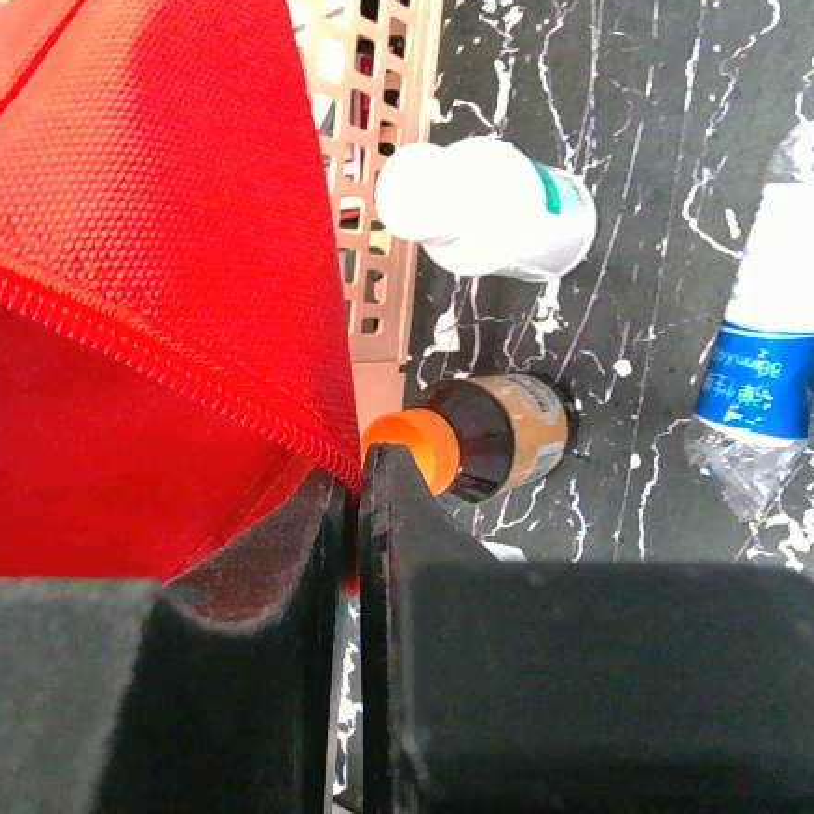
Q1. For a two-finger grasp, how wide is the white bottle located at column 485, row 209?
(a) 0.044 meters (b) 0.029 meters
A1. (a)

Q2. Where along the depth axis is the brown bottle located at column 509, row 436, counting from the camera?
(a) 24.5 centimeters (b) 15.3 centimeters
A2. (a)

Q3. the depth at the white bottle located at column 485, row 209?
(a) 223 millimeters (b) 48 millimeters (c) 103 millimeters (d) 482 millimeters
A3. (a)

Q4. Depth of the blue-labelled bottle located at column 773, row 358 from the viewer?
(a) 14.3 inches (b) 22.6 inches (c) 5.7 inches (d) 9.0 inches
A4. (d)

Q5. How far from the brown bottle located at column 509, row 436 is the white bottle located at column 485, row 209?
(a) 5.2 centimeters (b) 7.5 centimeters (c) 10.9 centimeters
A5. (b)

